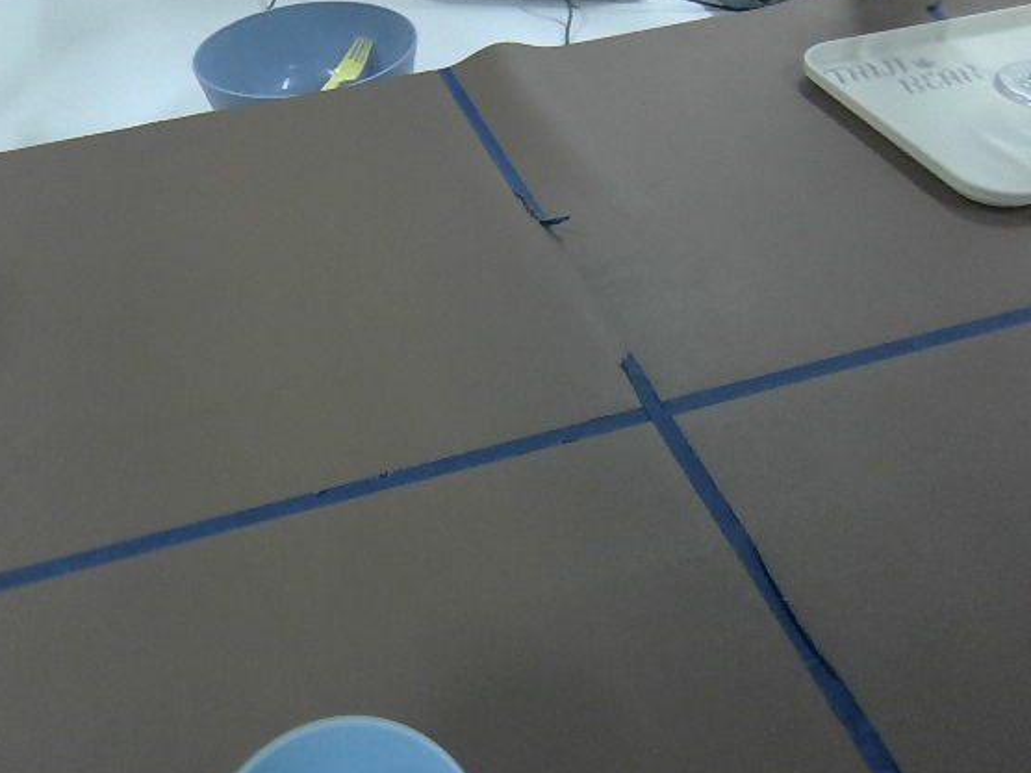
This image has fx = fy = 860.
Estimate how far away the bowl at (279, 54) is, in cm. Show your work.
Real span ≈ 19.5 cm
Edges: (196, 69), (414, 27)
Span in pixels = √((414 − 196)² + (69 − 27)²) = 222 px
Depth = focal length × real span / span in pixels = 860 × 19.5 / 222 = 75.5 cm
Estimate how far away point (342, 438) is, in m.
0.420
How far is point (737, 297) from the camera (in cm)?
46.9
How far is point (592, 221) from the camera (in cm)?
52.9
